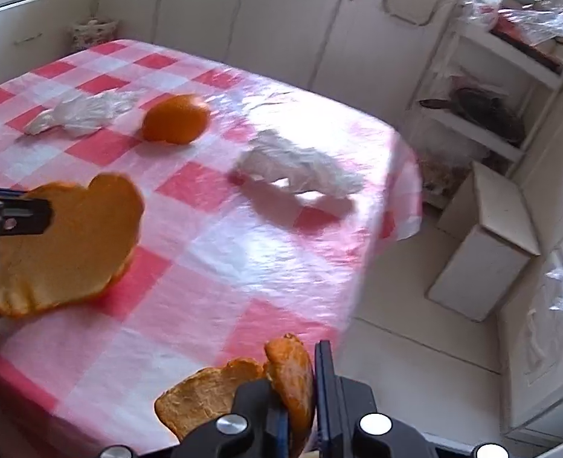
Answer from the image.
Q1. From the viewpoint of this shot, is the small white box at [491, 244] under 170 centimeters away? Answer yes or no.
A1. Yes.

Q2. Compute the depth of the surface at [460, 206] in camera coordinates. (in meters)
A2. Roughly 1.036 meters from the viewpoint.

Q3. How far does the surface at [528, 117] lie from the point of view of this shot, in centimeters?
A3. The surface at [528, 117] sits about 99.6 centimeters away.

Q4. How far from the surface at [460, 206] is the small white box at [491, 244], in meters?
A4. I'd say 0.310 meters.

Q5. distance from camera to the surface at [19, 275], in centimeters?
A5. I'd estimate 16.3 centimeters.

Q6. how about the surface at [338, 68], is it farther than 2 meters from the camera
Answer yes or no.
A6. No.

